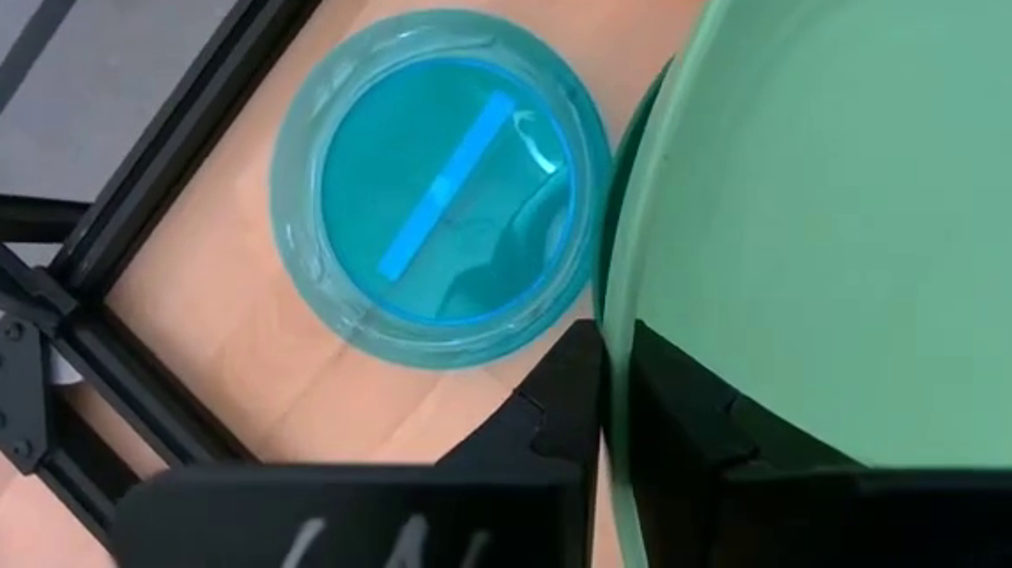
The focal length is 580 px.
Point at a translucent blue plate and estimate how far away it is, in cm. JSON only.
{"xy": [439, 170], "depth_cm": 26.4}
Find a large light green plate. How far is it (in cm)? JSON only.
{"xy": [864, 239], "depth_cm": 12.9}
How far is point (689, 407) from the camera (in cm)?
7.1
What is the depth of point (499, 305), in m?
0.261
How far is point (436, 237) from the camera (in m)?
0.264
